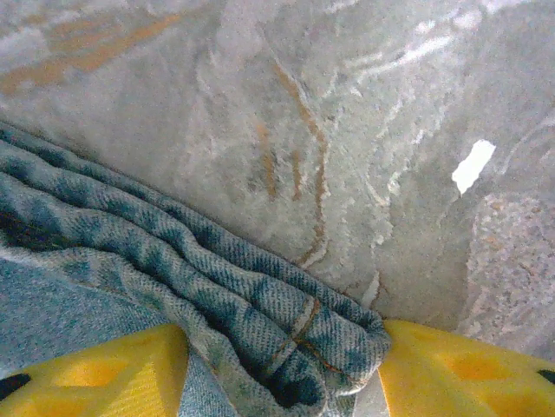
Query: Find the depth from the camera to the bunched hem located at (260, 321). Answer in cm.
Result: I'd say 7.6 centimeters.
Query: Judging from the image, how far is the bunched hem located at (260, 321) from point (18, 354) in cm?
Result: Estimated: 7.2 centimeters.
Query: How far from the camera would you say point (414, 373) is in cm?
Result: It's about 7.1 centimeters away.
